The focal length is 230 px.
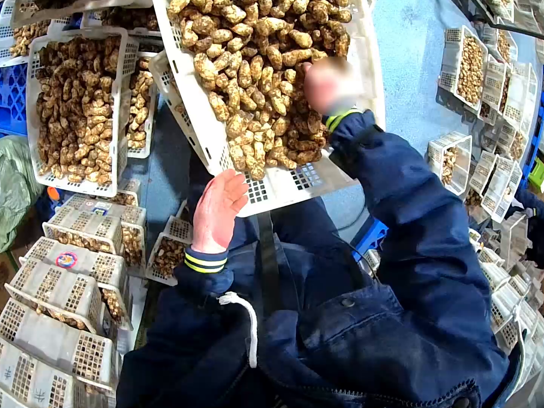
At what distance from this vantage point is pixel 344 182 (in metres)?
0.48

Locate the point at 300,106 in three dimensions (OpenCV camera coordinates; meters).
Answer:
(0.066, -0.220, 0.490)

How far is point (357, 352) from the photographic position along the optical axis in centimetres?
16.2

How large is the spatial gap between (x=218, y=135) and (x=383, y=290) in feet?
1.33

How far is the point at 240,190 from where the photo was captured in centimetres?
40.8

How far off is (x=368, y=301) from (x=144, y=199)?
1.17 metres

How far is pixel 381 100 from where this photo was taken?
1.263ft

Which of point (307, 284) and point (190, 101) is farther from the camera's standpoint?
point (307, 284)

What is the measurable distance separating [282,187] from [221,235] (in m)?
0.19

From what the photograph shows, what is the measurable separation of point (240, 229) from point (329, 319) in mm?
427

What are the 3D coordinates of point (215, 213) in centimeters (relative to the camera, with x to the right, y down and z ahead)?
(-8.9, 1.6, 35.6)

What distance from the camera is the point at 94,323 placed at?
0.45 m

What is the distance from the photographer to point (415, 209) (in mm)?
278

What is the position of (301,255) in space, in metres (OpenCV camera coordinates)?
(0.063, 0.107, 0.473)

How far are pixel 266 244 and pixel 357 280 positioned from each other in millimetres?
199

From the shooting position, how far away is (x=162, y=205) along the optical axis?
1.13 metres

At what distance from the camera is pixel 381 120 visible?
0.40m

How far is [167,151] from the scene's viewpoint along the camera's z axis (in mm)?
997

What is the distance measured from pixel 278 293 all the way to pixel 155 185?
93.5cm
